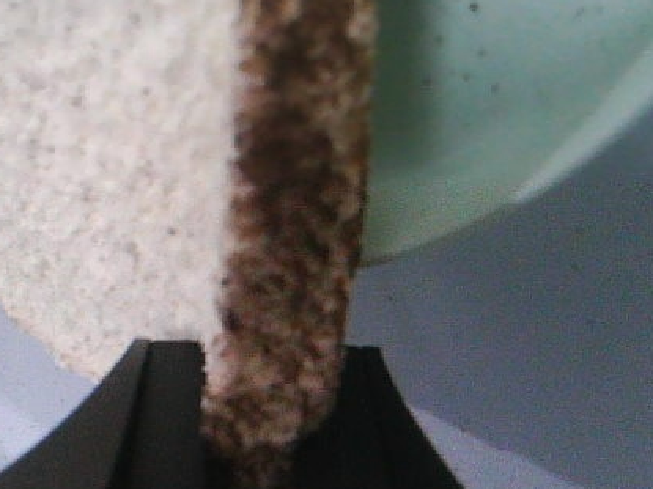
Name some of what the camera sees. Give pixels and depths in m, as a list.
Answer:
- plate (540, 58): 0.103 m
- brown crust (296, 246): 0.080 m

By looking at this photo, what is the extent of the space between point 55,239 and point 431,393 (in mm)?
75

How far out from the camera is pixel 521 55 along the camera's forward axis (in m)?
0.104

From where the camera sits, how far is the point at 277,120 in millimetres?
74

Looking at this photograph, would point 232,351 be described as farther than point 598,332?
No

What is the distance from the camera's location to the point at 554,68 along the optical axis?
102 mm

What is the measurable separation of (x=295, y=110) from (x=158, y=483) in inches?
1.69

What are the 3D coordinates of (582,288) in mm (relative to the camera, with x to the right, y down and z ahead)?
(37, 6, 116)

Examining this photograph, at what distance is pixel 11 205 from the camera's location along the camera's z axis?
0.148m

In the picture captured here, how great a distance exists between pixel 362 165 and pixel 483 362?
0.062 metres

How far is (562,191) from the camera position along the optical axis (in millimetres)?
113

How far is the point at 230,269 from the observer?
7.9cm

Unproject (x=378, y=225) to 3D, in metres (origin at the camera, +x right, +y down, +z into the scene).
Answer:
(0.008, -0.003, 0.126)

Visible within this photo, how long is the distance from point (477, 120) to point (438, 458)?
0.155ft

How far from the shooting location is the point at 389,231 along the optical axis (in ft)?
0.411

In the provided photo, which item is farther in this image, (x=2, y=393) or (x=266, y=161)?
(x=2, y=393)

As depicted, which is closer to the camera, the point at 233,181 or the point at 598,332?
the point at 233,181

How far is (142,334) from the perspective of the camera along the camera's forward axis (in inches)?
5.29
